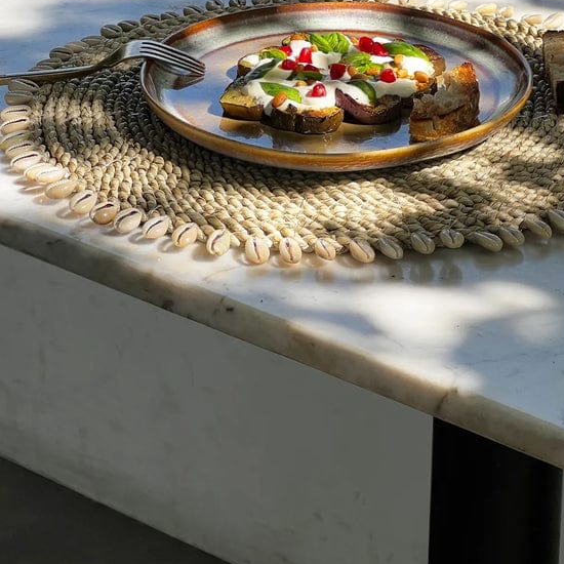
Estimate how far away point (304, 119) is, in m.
1.432
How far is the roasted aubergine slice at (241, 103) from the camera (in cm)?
144.8
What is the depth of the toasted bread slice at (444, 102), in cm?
143.0
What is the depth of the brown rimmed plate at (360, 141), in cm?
149.5
